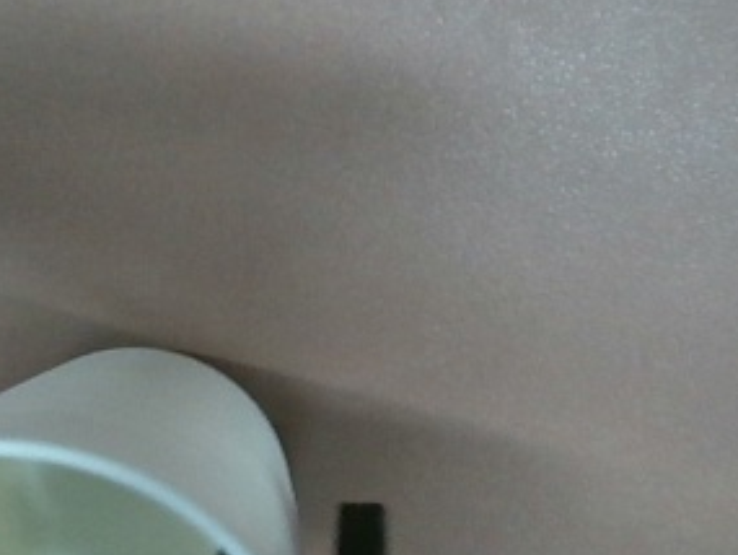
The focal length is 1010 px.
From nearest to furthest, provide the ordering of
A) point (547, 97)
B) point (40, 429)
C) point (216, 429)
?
point (40, 429) < point (216, 429) < point (547, 97)

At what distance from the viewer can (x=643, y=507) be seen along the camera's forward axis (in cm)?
19.2

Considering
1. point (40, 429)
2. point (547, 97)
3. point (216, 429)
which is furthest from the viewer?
point (547, 97)

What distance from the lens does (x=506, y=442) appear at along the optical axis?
0.189 m

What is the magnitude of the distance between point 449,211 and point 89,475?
7.9 cm

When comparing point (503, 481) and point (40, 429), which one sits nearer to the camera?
point (40, 429)

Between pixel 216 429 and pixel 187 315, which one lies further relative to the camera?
pixel 187 315

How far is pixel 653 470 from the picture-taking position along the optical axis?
0.191 metres

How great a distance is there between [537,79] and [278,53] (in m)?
0.046

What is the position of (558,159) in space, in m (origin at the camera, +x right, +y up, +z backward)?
(0.034, 0.021, -0.179)

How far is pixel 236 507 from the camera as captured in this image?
0.132 m

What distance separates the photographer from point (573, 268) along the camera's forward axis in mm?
183

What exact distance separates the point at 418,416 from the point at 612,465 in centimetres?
3.8

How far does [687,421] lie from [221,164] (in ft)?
0.321

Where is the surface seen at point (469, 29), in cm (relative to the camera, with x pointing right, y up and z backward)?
(1.8, 4.4, -17.5)

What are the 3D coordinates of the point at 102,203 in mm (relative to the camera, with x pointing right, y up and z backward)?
(-48, 13, -178)

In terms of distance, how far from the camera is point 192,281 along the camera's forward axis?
181 millimetres

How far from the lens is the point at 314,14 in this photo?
0.173 m

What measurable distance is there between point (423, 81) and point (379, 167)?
0.017 meters

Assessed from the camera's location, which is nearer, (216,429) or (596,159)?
(216,429)

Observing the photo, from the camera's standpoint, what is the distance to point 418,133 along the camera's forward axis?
0.178 meters

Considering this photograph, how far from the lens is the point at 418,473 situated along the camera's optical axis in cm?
18.9
